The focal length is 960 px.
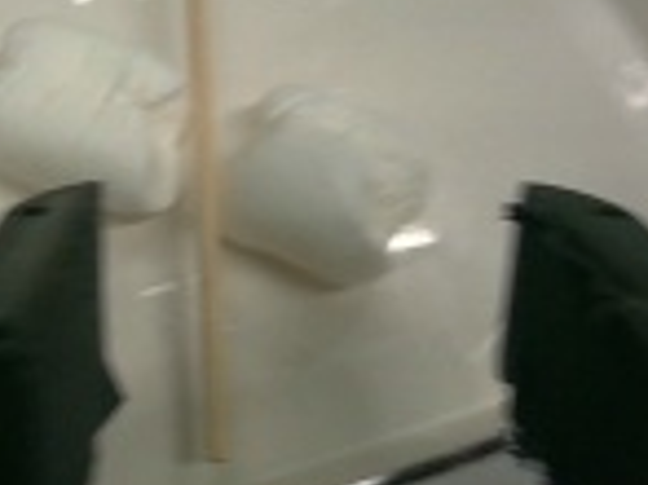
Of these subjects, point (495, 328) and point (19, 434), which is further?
point (495, 328)

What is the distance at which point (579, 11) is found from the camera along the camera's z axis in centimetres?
18.0

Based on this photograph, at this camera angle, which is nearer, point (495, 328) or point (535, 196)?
point (535, 196)

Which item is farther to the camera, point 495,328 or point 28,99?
point 495,328

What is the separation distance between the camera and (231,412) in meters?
0.121

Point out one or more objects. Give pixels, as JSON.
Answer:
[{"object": "skewer", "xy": [196, 99]}]

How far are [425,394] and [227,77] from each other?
0.057m

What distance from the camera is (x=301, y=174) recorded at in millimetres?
126

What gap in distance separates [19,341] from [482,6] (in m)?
0.126

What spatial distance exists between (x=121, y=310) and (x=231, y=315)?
0.049ft

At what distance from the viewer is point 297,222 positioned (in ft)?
0.416

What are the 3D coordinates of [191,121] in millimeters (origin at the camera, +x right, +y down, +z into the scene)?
(-20, -18, 139)

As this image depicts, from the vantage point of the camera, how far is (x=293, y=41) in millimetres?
156

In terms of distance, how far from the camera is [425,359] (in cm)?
13.4

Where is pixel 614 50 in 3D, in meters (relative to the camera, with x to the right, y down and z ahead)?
(0.051, -0.035, 0.177)

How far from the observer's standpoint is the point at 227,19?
15.4cm

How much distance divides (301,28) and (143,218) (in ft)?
0.163

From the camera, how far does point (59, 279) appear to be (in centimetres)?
7.9
